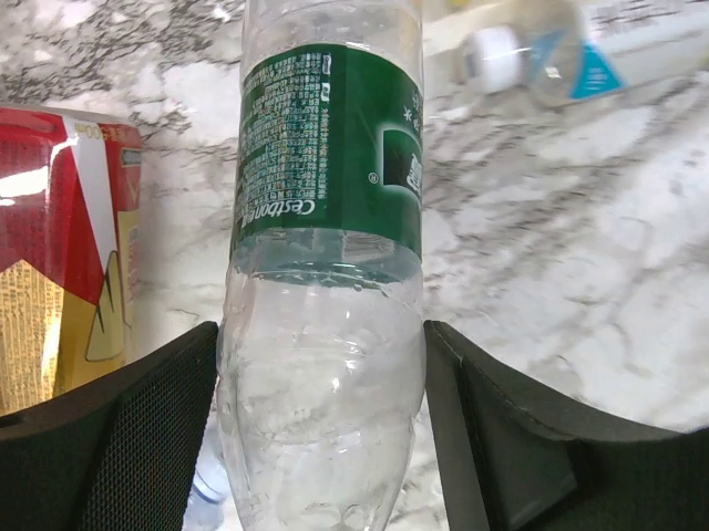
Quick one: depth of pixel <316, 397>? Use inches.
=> 4.6 inches
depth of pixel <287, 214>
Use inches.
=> 4.8 inches
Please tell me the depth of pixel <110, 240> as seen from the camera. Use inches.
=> 7.9 inches
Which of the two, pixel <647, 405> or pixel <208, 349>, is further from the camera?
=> pixel <647, 405>
